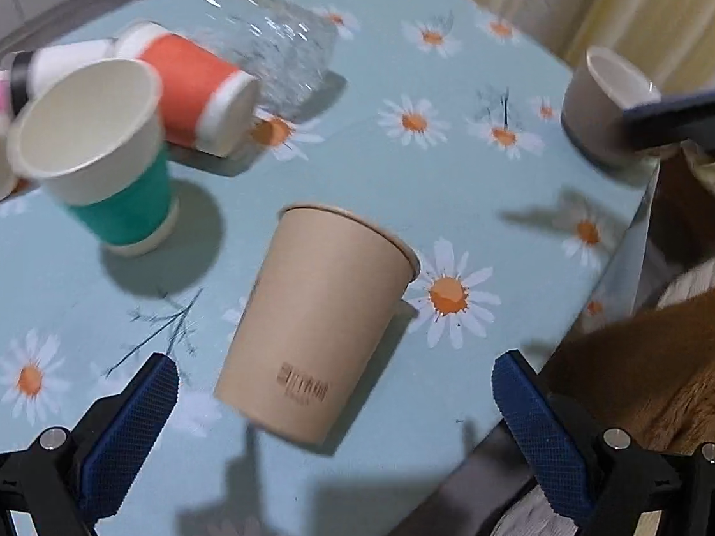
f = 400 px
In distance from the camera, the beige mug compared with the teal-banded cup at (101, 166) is farther.
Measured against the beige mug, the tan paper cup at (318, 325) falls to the left in the image.
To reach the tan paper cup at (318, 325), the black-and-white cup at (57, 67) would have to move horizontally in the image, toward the right.
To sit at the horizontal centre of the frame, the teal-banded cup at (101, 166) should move right.
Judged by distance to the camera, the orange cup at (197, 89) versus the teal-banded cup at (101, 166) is farther.
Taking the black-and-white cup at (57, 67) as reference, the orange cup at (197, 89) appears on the right side in the photo.
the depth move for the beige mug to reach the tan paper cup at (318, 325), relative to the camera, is closer
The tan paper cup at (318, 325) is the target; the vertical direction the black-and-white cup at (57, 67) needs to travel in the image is down.
